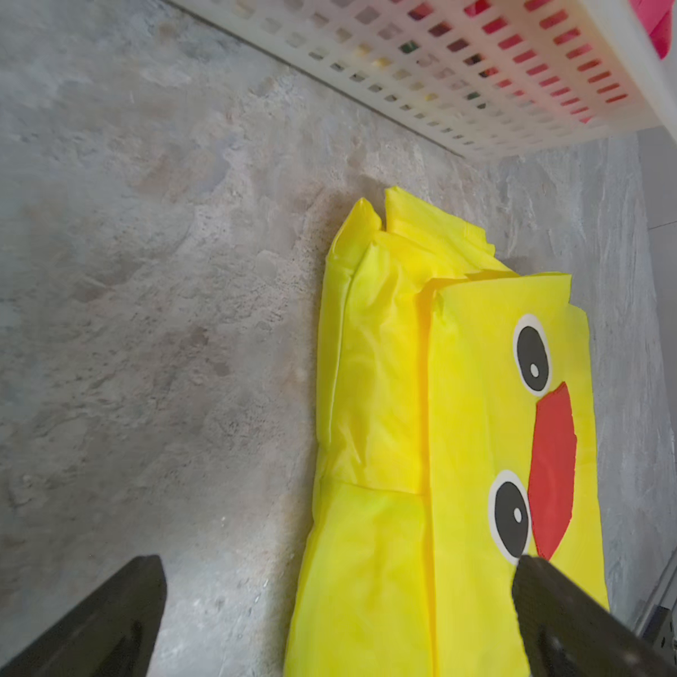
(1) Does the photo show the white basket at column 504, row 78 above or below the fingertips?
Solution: The white basket at column 504, row 78 appears above the fingertips in the photo.
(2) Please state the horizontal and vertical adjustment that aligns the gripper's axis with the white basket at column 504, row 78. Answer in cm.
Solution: Move 6.5 cm to the right and 11.1 cm up.
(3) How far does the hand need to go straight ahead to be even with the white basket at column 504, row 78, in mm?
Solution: Around 123 mm forward.
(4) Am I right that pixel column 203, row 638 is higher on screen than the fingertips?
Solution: No.
